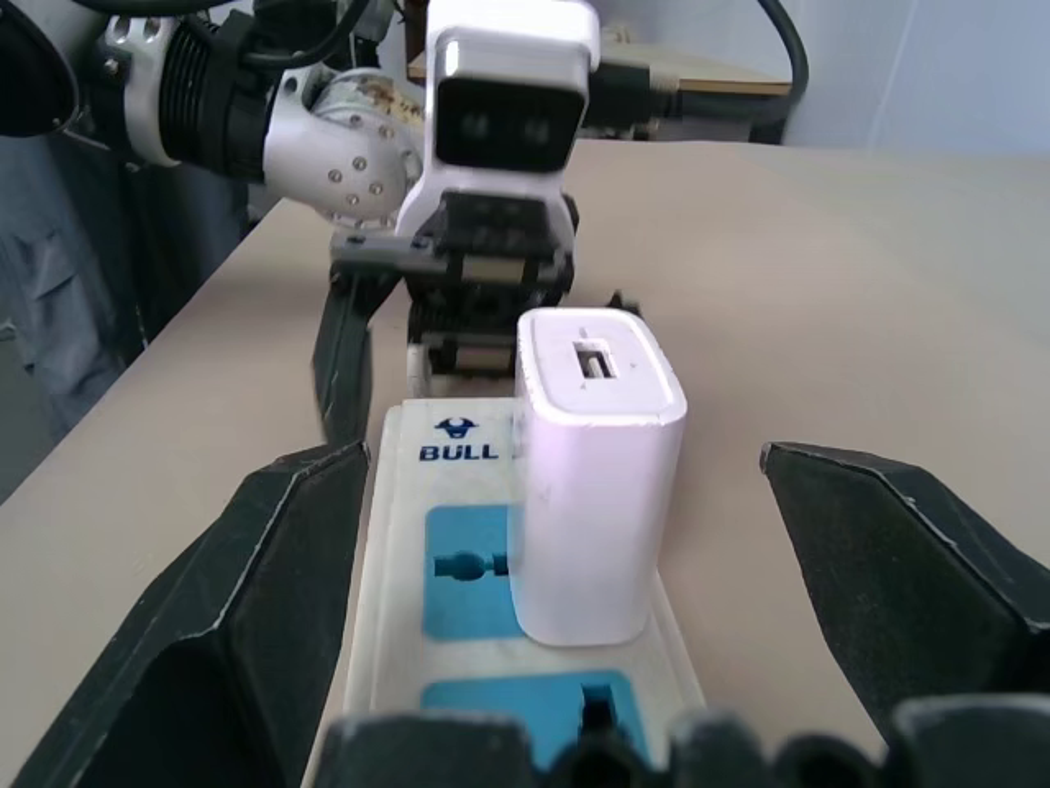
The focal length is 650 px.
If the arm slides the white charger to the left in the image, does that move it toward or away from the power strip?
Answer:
toward
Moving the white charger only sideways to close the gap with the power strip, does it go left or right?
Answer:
left
